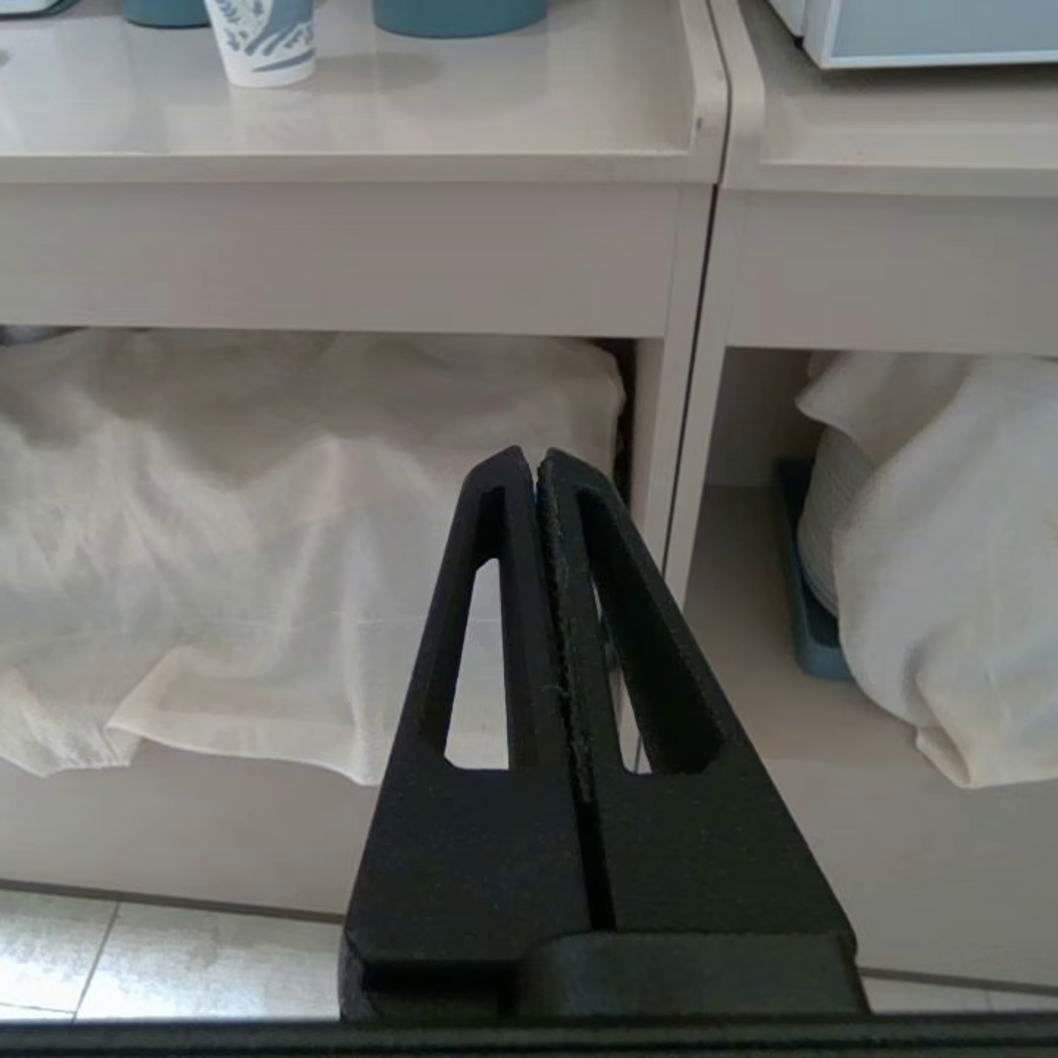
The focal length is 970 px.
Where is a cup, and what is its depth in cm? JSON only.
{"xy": [279, 49], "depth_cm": 54.4}
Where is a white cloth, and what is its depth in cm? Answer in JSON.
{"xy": [149, 504], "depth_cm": 79.9}
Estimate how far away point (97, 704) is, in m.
0.854
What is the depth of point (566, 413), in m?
0.793
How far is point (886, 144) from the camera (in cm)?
46.2
